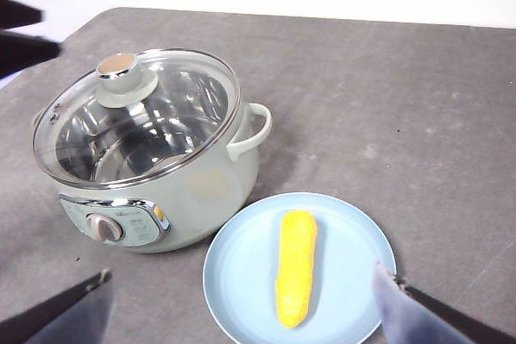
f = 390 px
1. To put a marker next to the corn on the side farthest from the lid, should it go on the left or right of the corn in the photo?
right
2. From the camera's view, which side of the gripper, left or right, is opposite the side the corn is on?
left
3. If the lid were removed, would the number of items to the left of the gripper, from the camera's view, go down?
yes
